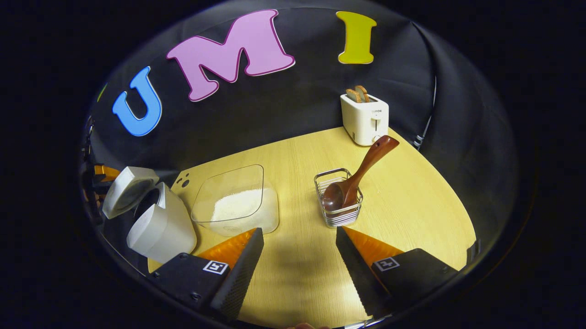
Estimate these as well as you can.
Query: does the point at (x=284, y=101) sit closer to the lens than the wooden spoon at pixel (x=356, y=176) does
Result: No.
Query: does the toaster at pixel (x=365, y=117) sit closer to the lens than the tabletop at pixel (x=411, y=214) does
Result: No.
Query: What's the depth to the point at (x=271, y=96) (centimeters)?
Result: Roughly 44.8 centimeters.
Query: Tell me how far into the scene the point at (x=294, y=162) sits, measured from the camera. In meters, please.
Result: Roughly 0.512 meters.
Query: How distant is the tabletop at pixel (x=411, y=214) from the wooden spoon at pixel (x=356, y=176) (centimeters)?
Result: Roughly 20.0 centimeters.
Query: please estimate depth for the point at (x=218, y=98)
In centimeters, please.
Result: Roughly 38.7 centimeters.
